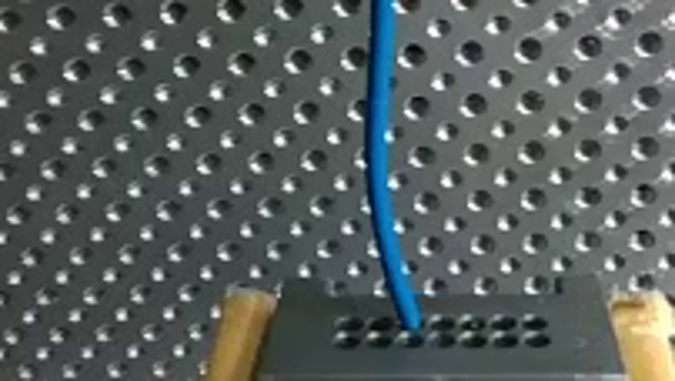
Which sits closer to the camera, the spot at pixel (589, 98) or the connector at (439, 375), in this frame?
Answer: the connector at (439, 375)
